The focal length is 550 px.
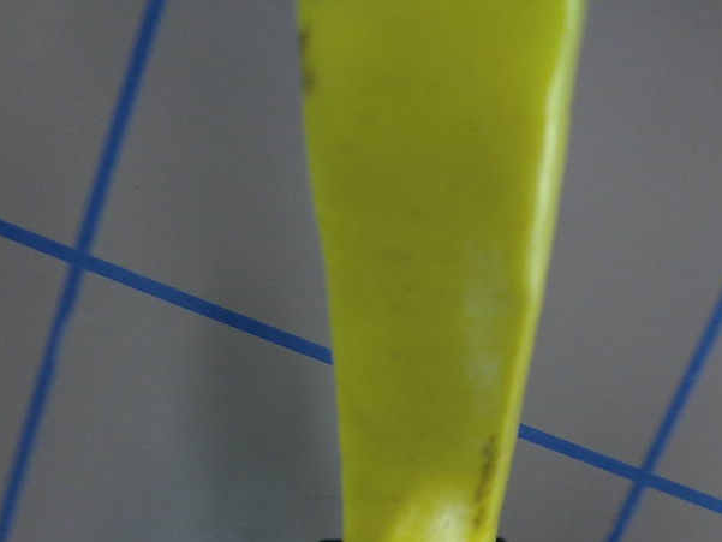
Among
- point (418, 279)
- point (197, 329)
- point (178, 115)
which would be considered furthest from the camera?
point (197, 329)

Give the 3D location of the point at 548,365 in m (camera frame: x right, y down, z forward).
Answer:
(0.127, 0.064, 0.376)

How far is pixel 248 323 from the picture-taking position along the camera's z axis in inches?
14.40

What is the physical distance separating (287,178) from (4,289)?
197 mm

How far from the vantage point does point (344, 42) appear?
0.137 metres

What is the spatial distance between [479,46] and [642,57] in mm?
258

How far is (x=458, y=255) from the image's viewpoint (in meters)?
0.139

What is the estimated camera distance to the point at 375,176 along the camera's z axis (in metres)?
0.132

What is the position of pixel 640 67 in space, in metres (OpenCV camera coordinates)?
(0.175, -0.127, 0.344)

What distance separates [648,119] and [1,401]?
0.461 metres

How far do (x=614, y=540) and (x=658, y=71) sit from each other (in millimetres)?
324

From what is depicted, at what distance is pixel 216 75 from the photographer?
0.338 m

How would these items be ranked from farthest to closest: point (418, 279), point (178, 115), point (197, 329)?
point (197, 329)
point (178, 115)
point (418, 279)

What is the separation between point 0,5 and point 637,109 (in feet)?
1.292

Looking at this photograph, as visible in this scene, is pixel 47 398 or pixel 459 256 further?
pixel 47 398

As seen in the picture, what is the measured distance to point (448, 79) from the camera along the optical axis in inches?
5.33

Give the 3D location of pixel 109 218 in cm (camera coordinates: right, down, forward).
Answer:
(-15.9, -3.4, 35.1)

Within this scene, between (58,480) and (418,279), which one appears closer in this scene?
(418,279)

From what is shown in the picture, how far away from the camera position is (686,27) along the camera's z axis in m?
0.341

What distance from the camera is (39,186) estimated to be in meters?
0.347

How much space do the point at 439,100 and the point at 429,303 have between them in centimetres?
4.9

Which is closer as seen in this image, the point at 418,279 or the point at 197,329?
the point at 418,279

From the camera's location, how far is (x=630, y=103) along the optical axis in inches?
13.68
